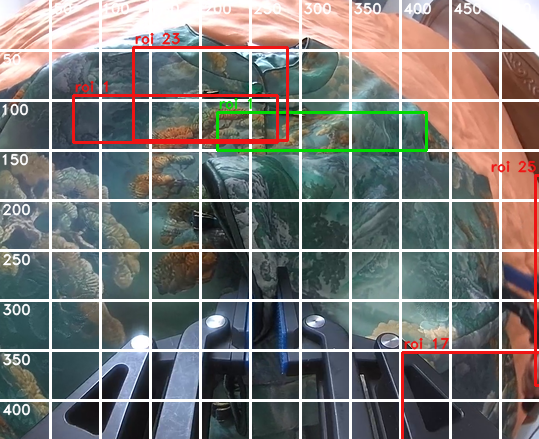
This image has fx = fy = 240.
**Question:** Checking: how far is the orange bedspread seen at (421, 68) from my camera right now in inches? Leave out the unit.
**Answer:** 20.1

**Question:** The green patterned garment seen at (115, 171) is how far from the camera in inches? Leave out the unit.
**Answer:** 4.2

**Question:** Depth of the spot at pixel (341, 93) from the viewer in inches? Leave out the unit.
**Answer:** 7.4

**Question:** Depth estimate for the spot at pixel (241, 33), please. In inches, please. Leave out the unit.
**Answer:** 9.3

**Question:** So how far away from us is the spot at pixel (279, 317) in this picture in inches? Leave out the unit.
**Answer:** 3.3

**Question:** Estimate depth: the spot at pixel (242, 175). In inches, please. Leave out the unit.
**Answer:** 4.0

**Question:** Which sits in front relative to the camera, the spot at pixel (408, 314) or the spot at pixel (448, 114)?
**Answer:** spot at pixel (408, 314)

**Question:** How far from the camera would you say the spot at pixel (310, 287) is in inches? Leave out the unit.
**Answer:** 4.2

